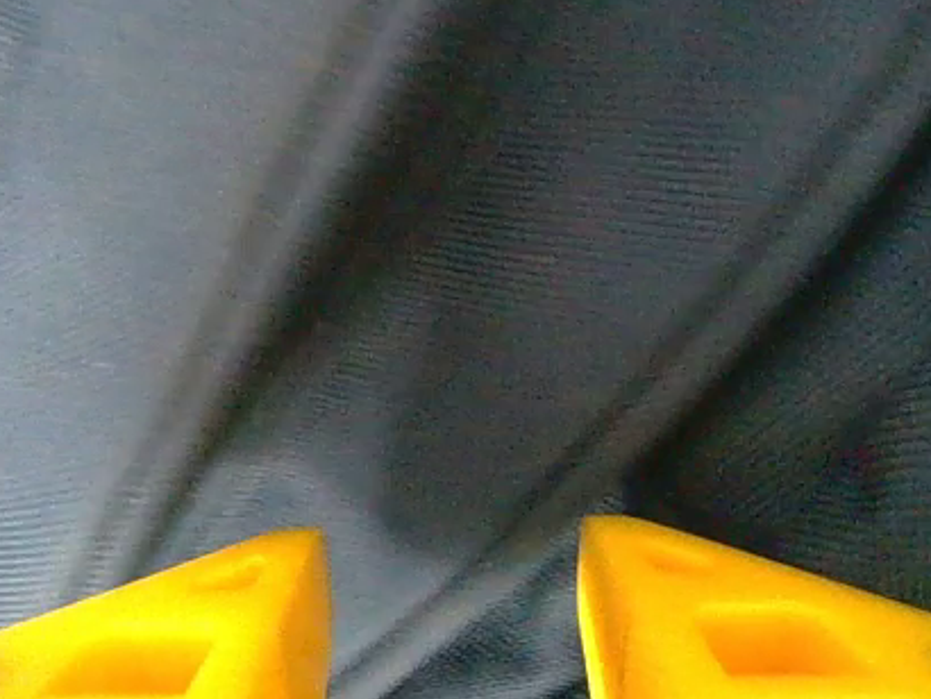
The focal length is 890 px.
Operator: Does the TCP fall short of the blue fabric seen at (464, 137) after 30 millimeters along its heading? Write 1 for yes and 0 for no.
Robot: 0
Operator: What planar nudge makes the fingers point straight at the blue fabric seen at (464, 137)?
Robot: Right by 1 millimeter / up by 42 millimeters
